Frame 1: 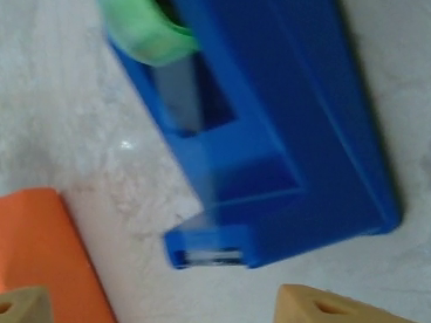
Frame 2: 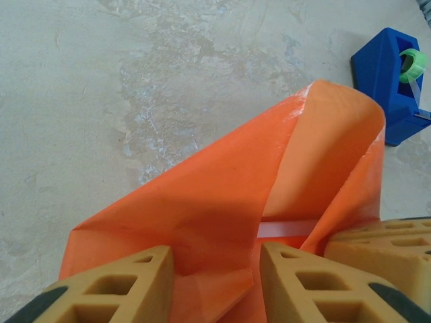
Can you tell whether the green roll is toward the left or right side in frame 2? Right
